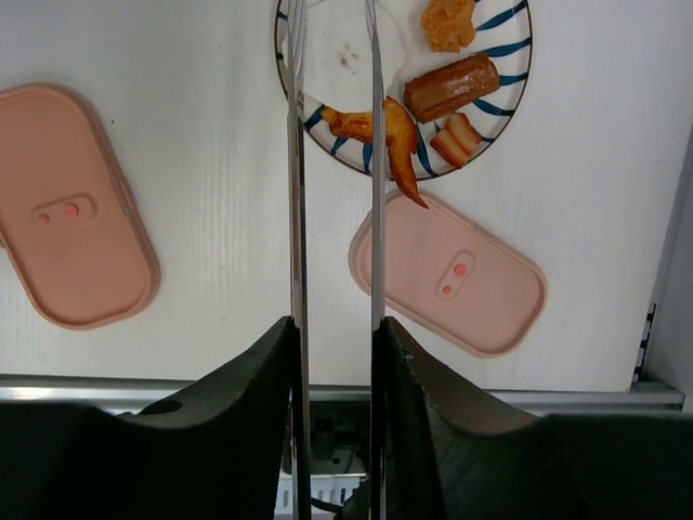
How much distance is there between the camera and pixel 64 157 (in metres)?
0.317

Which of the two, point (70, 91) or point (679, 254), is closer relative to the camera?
point (70, 91)

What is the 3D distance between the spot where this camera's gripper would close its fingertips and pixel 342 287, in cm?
22.4

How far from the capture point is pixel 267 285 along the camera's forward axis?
0.364 meters

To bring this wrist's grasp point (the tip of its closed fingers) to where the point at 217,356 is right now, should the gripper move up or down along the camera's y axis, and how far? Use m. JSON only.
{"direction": "down", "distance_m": 0.062}

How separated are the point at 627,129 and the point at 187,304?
0.418m

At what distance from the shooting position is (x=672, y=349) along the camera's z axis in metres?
0.451

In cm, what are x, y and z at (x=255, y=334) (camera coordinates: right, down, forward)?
(-8.0, 6.2, 37.2)

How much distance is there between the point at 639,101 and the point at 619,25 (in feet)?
0.219

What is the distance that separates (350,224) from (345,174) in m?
0.042

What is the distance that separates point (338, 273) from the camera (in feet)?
1.213

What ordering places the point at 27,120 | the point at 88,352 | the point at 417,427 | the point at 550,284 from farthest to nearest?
the point at 550,284, the point at 88,352, the point at 27,120, the point at 417,427

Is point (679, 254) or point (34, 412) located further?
point (679, 254)

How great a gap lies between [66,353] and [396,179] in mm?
311

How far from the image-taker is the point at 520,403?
16.51 inches

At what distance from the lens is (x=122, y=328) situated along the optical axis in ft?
1.166

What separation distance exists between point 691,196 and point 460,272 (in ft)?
0.793

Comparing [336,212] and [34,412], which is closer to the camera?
[34,412]

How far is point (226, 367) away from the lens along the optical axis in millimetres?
96

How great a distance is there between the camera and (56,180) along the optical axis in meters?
0.320

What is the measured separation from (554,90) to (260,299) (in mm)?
311

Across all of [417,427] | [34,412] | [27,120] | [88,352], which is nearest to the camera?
[34,412]

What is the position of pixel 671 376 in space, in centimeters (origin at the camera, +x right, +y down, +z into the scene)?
(35.2, 12.2, 45.3)

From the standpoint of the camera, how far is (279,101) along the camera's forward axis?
0.335m

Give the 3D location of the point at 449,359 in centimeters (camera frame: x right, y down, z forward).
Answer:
(9.8, 9.0, 40.0)

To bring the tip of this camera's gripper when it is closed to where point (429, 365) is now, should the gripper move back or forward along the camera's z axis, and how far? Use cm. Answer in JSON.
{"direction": "back", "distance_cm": 5.0}

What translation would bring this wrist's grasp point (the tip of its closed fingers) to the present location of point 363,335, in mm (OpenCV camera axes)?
(19, 45, 236)
